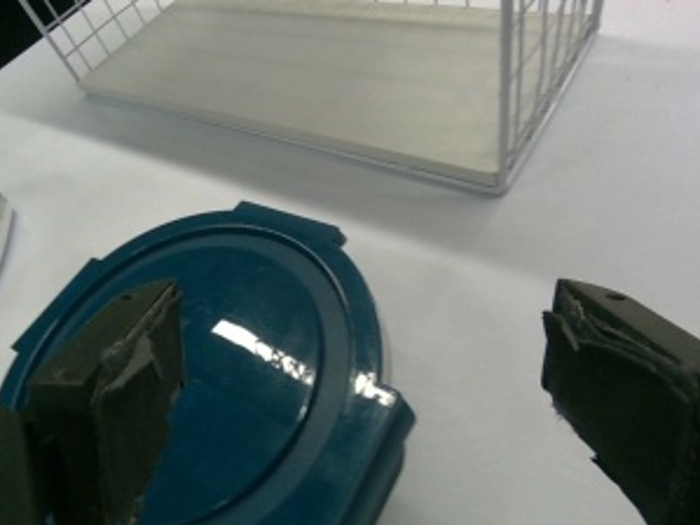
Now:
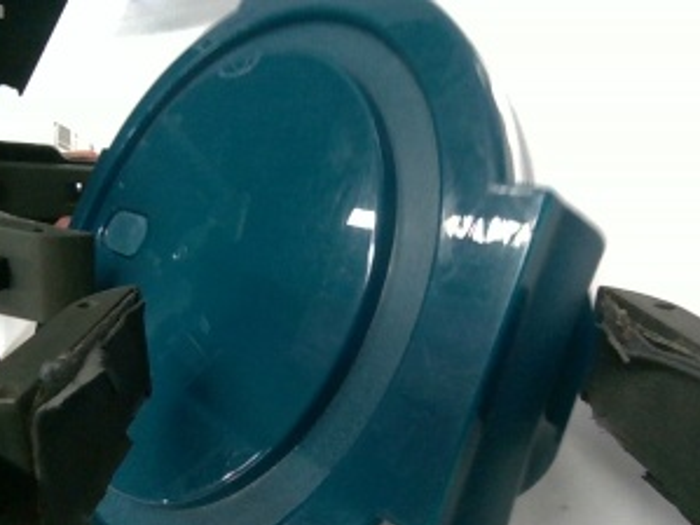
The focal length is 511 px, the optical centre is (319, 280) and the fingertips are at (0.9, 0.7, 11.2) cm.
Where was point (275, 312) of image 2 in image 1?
[235, 419]
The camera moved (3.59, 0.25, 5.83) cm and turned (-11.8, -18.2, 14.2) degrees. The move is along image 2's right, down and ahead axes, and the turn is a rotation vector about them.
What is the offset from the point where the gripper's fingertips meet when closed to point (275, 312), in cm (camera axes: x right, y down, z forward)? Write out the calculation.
Same point in image 1: (235, 419)
Lens distortion: small
Corrected for the turn = (235, 419) rotated by (11.8, 18.2, -14.2) degrees = (421, 307)
Parallax in x = 421 - 275 = 146 px
Pixels from centre = 421 - 319 = 102 px
Depth = (focal length × move right - pixels from centre × move ahead) / parallax = (511 × 3.59 - 102 × 5.83) / 146 = (1834.49 - 594.66) / 146 = 1239.83 / 146 = 8.5 cm
Right of the camera = (x - centre x) × depth / focal length = (275 - 319) × 8.5 / 511 = -0.7 cm
Down from the camera = (y - centre y) × depth / focal length = (312 - 280) × 8.5 / 511 = 0.5 cm
From the fingertips = (right, down, depth) - fingertips = (-0.7, 0.5, 8.5) - (0.9, 0.7, 11.2) = (-1.6, -0.2, -2.7) cm
Between the fingers? maybe
